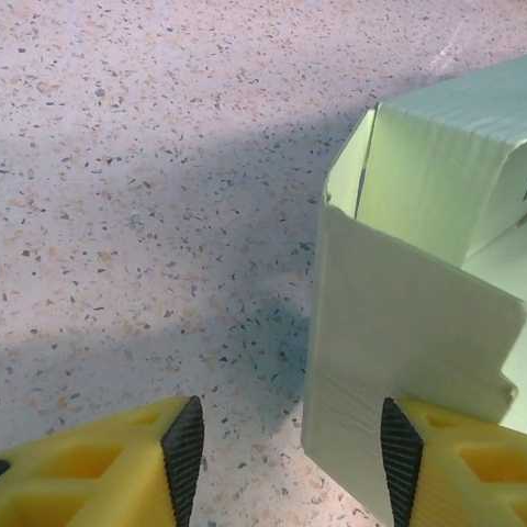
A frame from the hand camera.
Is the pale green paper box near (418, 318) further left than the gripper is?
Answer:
no
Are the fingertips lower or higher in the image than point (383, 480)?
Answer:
higher
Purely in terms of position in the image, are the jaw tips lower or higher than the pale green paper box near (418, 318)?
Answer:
lower
